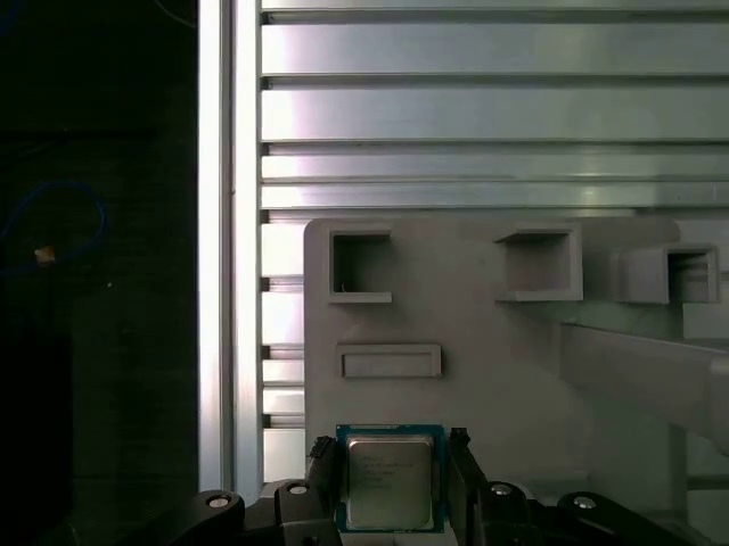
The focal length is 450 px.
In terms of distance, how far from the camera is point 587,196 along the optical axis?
0.266m

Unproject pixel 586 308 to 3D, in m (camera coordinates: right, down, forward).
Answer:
(0.128, 0.017, 0.258)

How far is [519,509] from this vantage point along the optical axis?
0.334 feet

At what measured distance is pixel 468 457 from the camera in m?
0.140

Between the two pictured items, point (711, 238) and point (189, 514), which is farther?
point (711, 238)

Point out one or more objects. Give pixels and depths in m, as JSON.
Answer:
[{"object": "cpu", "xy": [390, 486], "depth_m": 0.152}, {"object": "grey tray", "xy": [512, 374], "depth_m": 0.256}]

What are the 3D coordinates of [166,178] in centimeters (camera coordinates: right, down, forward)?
(-48.9, -25.3, 112.0)

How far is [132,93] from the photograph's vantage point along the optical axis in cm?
112.5

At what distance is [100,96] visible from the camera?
3.701 feet

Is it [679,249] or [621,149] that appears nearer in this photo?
[679,249]

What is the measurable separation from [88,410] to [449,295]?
1.162 m

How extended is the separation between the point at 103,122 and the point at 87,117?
43 mm

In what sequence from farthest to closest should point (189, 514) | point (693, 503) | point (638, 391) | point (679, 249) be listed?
point (693, 503) > point (679, 249) > point (638, 391) > point (189, 514)

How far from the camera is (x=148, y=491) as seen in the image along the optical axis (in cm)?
110.2

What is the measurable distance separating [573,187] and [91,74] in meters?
1.272

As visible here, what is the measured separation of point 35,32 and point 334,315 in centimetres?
135.8

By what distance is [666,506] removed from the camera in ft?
0.840

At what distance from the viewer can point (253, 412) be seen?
0.264 meters
